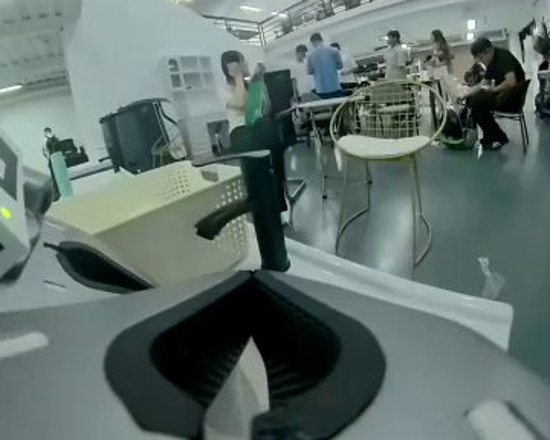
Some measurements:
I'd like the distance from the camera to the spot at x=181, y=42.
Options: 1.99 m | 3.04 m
3.04 m

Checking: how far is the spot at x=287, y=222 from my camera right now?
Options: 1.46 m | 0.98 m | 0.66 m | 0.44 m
1.46 m

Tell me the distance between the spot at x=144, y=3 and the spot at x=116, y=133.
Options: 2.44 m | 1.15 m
2.44 m

